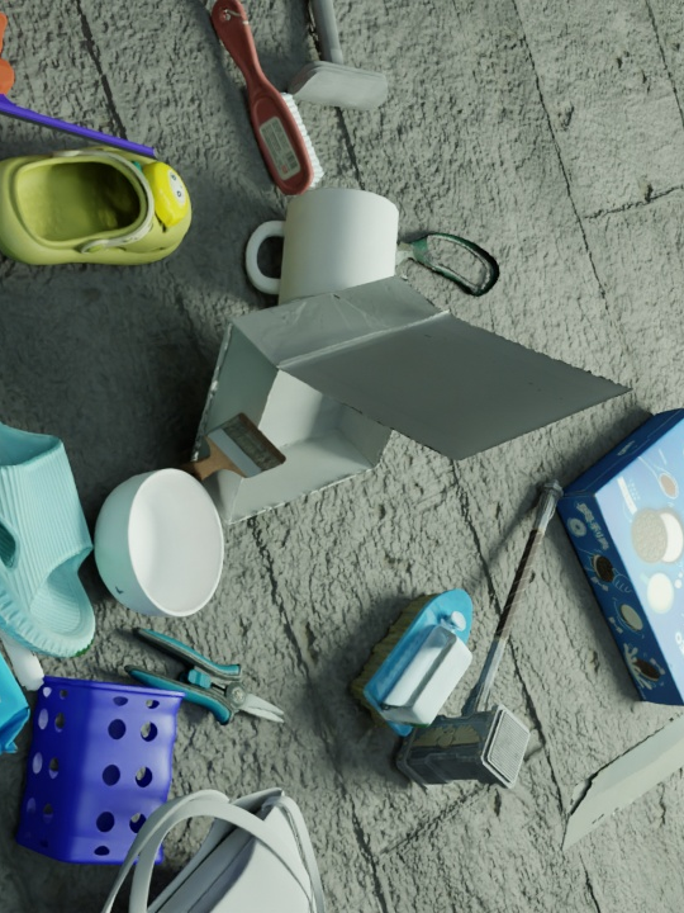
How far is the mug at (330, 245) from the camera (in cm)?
94.7
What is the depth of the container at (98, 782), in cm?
78.7
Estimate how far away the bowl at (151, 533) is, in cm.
83.7
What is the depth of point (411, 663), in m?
0.934
